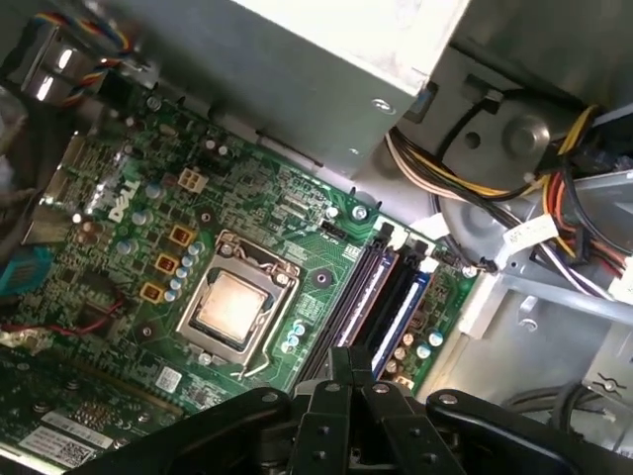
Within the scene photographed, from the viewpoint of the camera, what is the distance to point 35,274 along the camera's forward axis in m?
0.217

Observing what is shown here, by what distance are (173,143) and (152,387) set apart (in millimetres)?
142

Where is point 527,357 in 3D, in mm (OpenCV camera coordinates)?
(134, 74, 246)

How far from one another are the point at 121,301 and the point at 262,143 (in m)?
0.120

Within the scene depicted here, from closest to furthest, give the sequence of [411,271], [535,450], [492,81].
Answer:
1. [535,450]
2. [411,271]
3. [492,81]

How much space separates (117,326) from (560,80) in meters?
0.284

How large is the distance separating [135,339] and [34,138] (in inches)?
4.82

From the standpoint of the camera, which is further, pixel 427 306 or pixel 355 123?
pixel 427 306

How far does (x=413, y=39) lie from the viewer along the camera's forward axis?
8.1cm

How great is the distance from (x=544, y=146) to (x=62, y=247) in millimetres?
291

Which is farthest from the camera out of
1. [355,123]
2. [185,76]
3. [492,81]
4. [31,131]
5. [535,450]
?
[492,81]

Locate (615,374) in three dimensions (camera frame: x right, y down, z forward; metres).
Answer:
(0.144, 0.064, 0.186)

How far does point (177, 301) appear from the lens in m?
0.224

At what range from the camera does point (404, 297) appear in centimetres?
20.6

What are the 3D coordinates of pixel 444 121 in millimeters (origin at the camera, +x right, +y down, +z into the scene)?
(76, -72, 232)

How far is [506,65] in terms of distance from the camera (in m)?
0.224

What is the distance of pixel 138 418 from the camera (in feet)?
0.661

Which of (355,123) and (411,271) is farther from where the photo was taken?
(411,271)

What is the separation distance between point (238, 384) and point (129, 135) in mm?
157

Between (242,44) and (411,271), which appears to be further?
(411,271)

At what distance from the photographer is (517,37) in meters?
0.196

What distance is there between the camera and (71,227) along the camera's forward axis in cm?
22.3

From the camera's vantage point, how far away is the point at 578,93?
0.210 m
